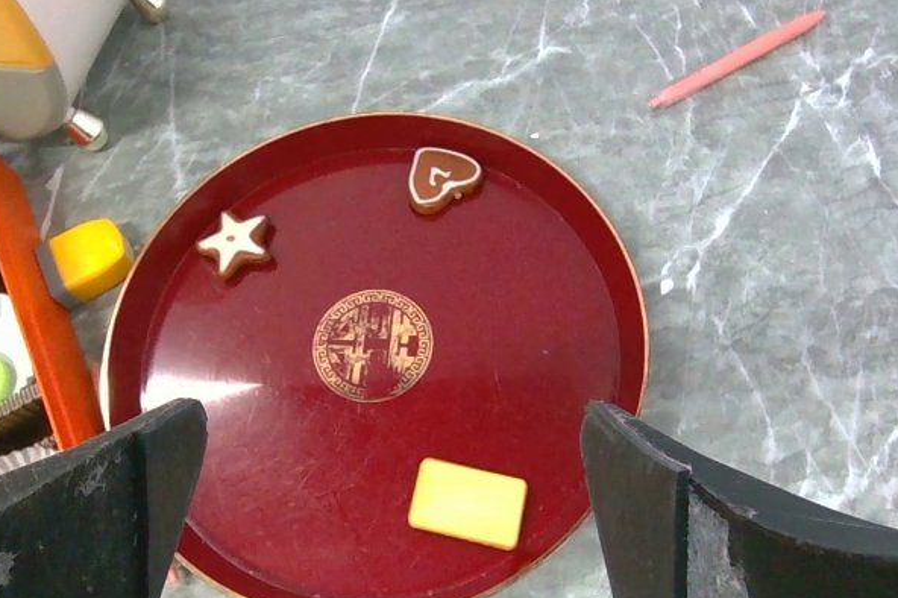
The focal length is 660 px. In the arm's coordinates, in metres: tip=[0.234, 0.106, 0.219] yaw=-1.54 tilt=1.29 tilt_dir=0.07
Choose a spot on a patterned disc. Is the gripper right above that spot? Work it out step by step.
Patterned disc: at (373, 345)
Spot straight below the gripper: (458, 531)
Gap right in the picture ≈ -0.048 m
Gap up in the picture ≈ 0.107 m
Picture right, in the arm's axes = (cos(yaw), sin(yaw)) = (cos(-1.54), sin(-1.54)) = (0.031, -1.000)
Picture up, in the arm's axes = (-sin(yaw), cos(yaw)) = (1.000, 0.031)
Move = gap right × picture right + gap up × picture up = -0.048 × (0.031, -1.000) + 0.107 × (1.000, 0.031) = (0.106, 0.051) m
Target = tip + move = (0.234, 0.106) + (0.106, 0.051) = (0.340, 0.157) m
Length of the move = √(0.106² + 0.051²) = 0.118 m
Lined up (within 0.02 m)? 0.118 ≥ 0.02, so no
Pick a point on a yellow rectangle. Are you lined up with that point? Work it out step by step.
Yellow rectangle: at (467, 501)
Spot straight below the gripper: (458, 531)
Gap right in the picture ≈ 0.004 m
Gap up in the picture ≈ 0.015 m
Picture right, in the arm's axes = (cos(yaw), sin(yaw)) = (cos(-1.54), sin(-1.54)) = (0.031, -1.000)
Picture up, in the arm's axes = (-sin(yaw), cos(yaw)) = (1.000, 0.031)
Move = gap right × picture right + gap up × picture up = 0.004 × (0.031, -1.000) + 0.015 × (1.000, 0.031) = (0.015, -0.004) m
Target = tip + move = (0.234, 0.106) + (0.015, -0.004) = (0.249, 0.102) m
Length of the move = √(0.015² + (-0.004)²) = 0.016 m
Lined up (within 0.02 m)? 0.016 < 0.02, so yes
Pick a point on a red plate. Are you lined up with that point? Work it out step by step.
Red plate: at (552, 322)
Spot straight below the gripper: (458, 531)
Gap right in the picture ≈ 0.056 m
Gap up in the picture ≈ 0.115 m
Picture right, in the arm's axes = (cos(yaw), sin(yaw)) = (cos(-1.54), sin(-1.54)) = (0.031, -1.000)
Picture up, in the arm's axes = (-sin(yaw), cos(yaw)) = (1.000, 0.031)
Move = gap right × picture right + gap up × picture up = 0.056 × (0.031, -1.000) + 0.115 × (1.000, 0.031) = (0.117, -0.052) m
Target = tip + move = (0.234, 0.106) + (0.117, -0.052) = (0.351, 0.054) m
Length of the move = √(0.117² + (-0.052)²) = 0.128 m
Lined up (within 0.02 m)? 0.128 ≥ 0.02, so no
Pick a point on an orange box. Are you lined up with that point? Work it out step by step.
Orange box: at (38, 314)
Spot straight below the gripper: (458, 531)
Gap right in the picture ≈ -0.232 m
Gap up in the picture ≈ 0.115 m
Picture right, in the arm's axes = (cos(yaw), sin(yaw)) = (cos(-1.54), sin(-1.54)) = (0.031, -1.000)
Picture up, in the arm's axes = (-sin(yaw), cos(yaw)) = (1.000, 0.031)
Move = gap right × picture right + gap up × picture up = -0.232 × (0.031, -1.000) + 0.115 × (1.000, 0.031) = (0.108, 0.236) m
Target = tip + move = (0.234, 0.106) + (0.108, 0.236) = (0.342, 0.342) m
Length of the move = √(0.108² + 0.236²) = 0.260 m
Lined up (within 0.02 m)? 0.260 ≥ 0.02, so no
